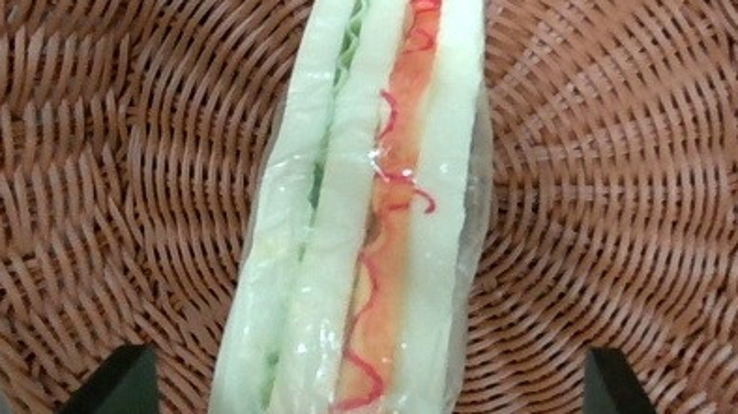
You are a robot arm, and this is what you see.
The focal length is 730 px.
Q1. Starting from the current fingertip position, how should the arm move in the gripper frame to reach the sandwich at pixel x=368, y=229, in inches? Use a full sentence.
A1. The sandwich at pixel x=368, y=229 is 0.1 inches to the left, 1.1 inches up and 0.3 inches forward.

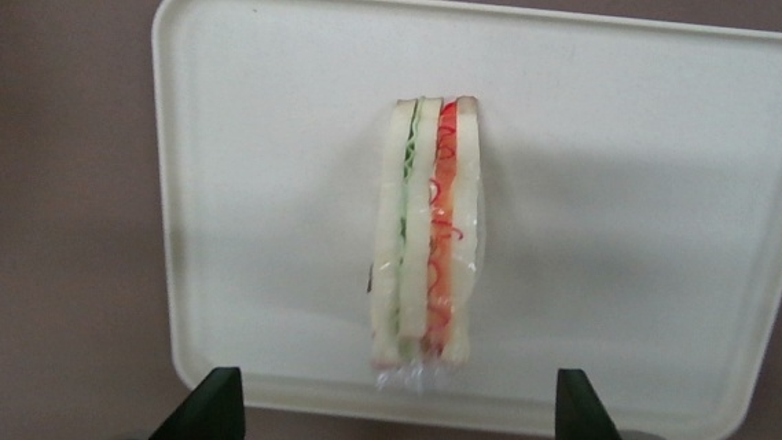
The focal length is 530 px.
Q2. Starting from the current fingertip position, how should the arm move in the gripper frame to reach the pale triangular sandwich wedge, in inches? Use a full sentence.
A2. The pale triangular sandwich wedge is 0.1 inches to the right, 0.9 inches up and 3.9 inches forward.

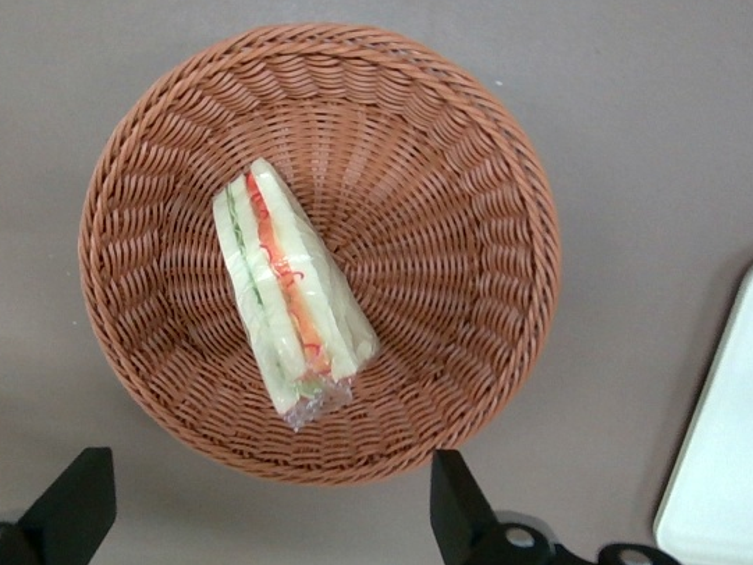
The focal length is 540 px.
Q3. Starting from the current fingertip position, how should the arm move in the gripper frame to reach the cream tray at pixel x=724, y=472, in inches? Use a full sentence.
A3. The cream tray is 12.9 inches to the right, 5.2 inches down and 9.0 inches forward.

